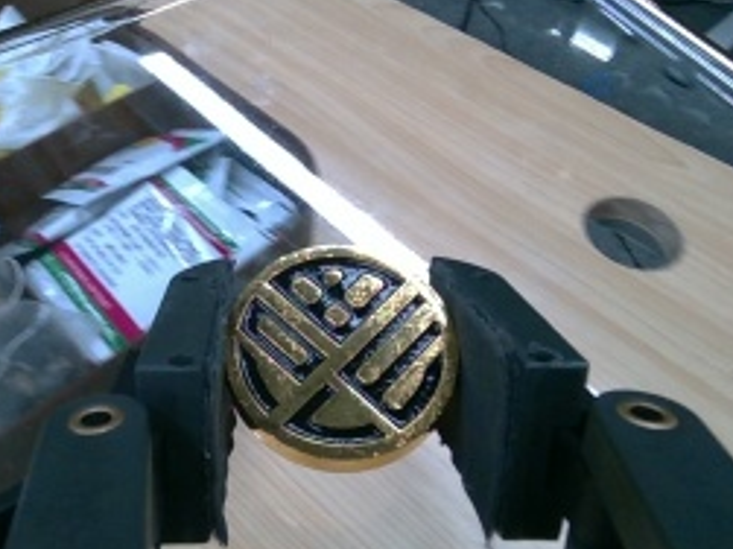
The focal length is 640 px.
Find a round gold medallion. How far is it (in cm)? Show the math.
Location: (343, 348)
Endpoints: (234, 308), (438, 410)
Apparent size = sqrt((438 - 234)^2 + (410 - 308)^2) = 228 px
Actual size ≈ 2.9 cm
Distance = focal length * actual size / apparent size = 640 * 2.9 / 228 = 8.1 cm
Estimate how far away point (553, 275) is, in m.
0.32
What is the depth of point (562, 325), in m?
0.30
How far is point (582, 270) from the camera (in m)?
0.32
